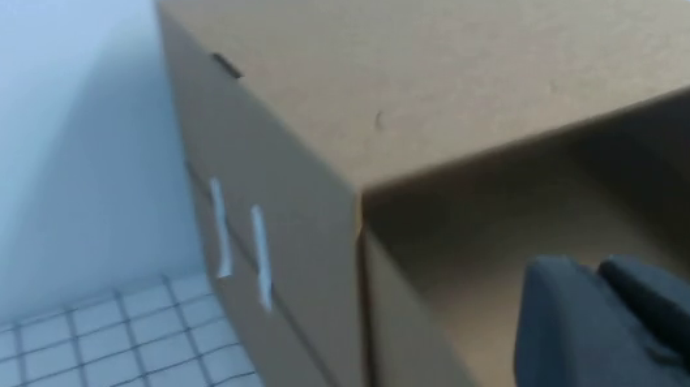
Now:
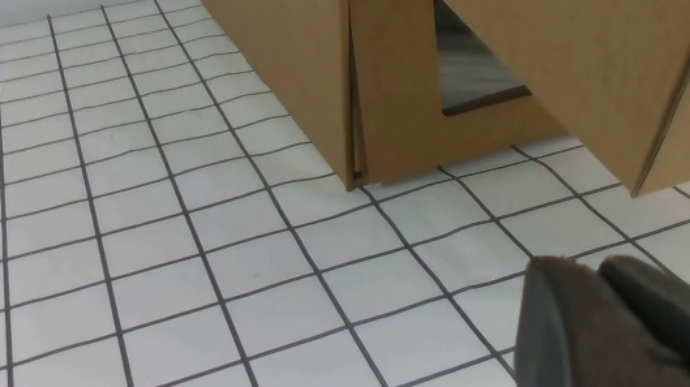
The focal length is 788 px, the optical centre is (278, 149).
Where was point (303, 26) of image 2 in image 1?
out of view
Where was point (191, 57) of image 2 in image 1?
[211, 380]
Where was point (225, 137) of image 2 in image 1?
out of view
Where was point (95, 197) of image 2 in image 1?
out of view
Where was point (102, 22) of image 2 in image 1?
[120, 319]
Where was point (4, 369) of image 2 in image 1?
out of view
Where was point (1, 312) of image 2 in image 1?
out of view
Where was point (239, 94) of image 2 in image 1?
out of view
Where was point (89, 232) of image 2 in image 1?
out of view
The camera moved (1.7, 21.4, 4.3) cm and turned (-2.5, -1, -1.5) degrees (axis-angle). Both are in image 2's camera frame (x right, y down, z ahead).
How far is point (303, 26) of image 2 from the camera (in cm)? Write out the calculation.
Match in image 1: out of view, so can't triangulate
Estimated depth ≈ 40.2 cm
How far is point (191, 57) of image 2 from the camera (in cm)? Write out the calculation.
Match in image 1: (211, 380)
Lens distortion: small
With the camera's turn undone = (211, 380) rotated by (2.5, 1, 1.5) degrees = (220, 341)
Shift in y = 341 - 57 = 284 px
Pixels from centre = 341 - 149 = 192 px
Depth = (focal length * move down - pixels from centre * move ahead) / shift = (788 * 21.4 - 192 * 4.3) / 284 = (16863.2 - 825.6) / 284 = 16037.6 / 284 = 56.5 cm
